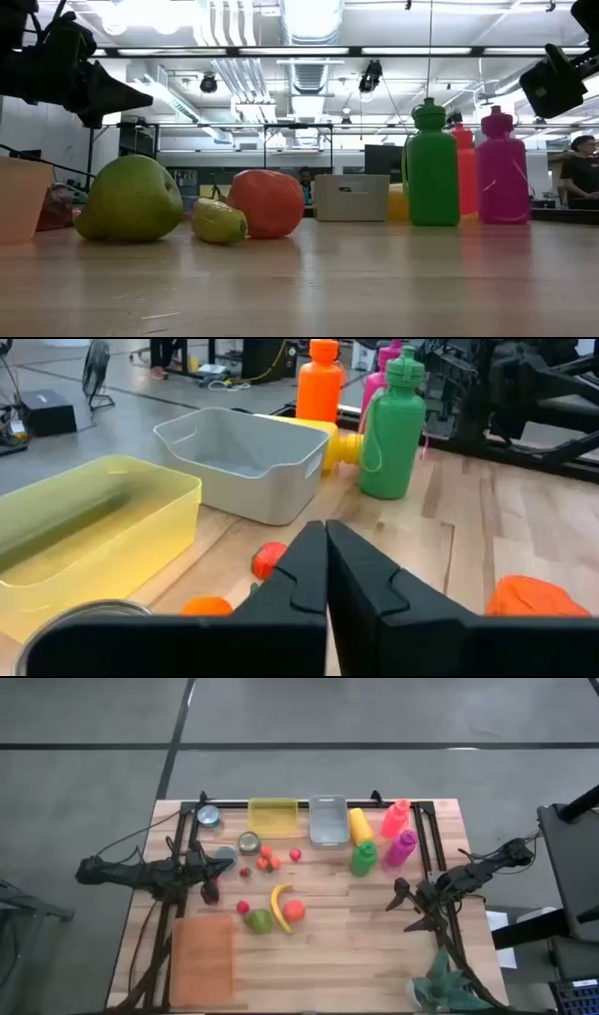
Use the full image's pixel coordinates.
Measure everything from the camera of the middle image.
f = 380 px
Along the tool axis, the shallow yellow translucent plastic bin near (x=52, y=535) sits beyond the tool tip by 22.1 cm.
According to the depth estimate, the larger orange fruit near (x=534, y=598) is 27.1 cm from the camera.
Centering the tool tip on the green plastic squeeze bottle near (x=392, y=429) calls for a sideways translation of 11.5 cm right.
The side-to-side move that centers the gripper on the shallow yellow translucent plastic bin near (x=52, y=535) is 24.0 cm left.
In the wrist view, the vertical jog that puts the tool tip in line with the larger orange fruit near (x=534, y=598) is 12.5 cm down.
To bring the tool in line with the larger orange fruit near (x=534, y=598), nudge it right.
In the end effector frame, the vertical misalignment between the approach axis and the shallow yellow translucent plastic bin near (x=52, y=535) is 12.9 cm down.
